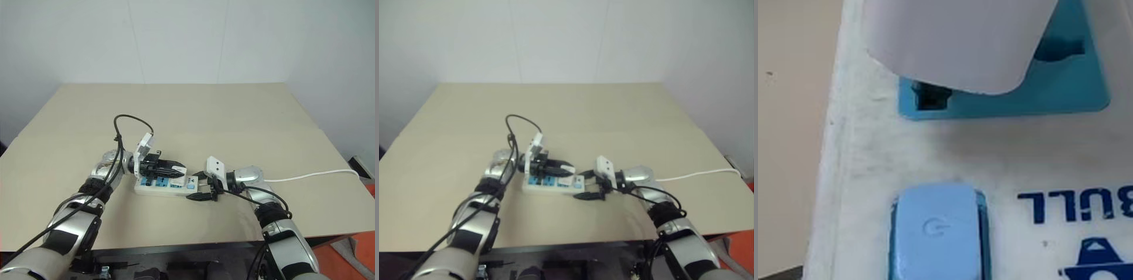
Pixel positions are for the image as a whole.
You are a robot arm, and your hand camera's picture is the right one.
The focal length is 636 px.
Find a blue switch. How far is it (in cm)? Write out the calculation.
Location: (936, 247)
Opposite edges: (891, 247), (988, 247)
Size in the image = 988 - 891 = 97 px
Physical size ≈ 1.2 cm
Depth = focal length × physical size / size in the image = 636 × 1.2 / 97 = 7.9 cm
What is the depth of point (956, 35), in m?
0.08
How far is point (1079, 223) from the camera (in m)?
0.08
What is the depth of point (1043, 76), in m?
0.10
